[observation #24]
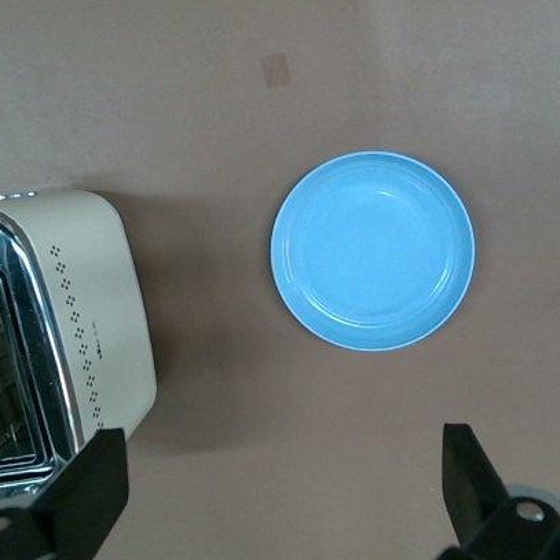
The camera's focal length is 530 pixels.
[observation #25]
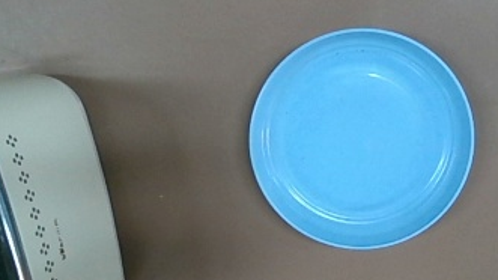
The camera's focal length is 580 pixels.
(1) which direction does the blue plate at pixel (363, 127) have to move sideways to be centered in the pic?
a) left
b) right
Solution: a
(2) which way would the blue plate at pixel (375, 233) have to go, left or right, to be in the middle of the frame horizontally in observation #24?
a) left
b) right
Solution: a
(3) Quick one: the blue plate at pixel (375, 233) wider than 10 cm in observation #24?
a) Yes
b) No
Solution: a
